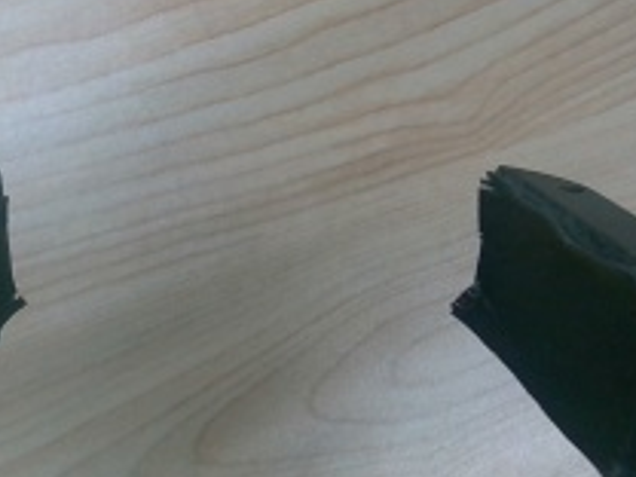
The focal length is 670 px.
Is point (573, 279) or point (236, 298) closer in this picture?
point (573, 279)

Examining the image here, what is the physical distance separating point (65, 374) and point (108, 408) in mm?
13

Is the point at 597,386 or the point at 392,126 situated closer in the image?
the point at 597,386

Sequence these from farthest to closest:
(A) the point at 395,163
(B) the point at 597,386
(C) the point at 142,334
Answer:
(A) the point at 395,163 → (C) the point at 142,334 → (B) the point at 597,386

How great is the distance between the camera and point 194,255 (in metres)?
0.17

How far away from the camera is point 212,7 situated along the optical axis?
0.18 meters

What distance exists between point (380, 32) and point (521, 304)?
109mm

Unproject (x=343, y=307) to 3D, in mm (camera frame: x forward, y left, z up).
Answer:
(171, -6, -17)

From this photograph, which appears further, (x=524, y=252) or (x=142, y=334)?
(x=142, y=334)

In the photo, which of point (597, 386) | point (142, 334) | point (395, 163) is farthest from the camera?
point (395, 163)

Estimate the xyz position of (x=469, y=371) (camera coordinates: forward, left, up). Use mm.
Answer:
(174, -36, -33)

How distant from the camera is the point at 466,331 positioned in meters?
0.17

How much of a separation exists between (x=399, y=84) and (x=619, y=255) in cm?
10.9

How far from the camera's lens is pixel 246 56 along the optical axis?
0.18 meters

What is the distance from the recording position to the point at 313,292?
0.558 feet

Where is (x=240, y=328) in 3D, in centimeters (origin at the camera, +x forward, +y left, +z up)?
(16.5, 2.0, -2.2)

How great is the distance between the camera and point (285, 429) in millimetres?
162

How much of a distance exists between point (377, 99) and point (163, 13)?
0.206 feet

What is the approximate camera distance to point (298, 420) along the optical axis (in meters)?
0.16

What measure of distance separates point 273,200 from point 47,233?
59 mm

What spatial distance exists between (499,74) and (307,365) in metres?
0.10

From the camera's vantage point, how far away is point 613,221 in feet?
0.31

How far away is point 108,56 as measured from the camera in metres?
0.17
